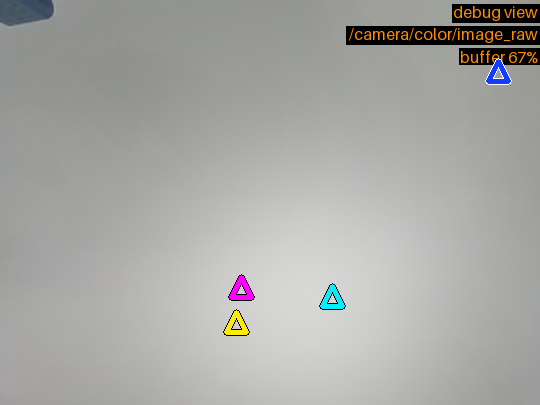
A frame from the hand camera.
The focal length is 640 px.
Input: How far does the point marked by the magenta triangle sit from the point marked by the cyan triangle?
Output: about 0.062 meters
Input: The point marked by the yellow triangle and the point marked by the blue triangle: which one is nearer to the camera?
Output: the point marked by the yellow triangle
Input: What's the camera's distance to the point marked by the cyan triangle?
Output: about 0.407 meters
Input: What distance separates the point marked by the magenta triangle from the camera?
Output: about 0.382 meters
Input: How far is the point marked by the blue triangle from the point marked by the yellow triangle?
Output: about 0.272 meters
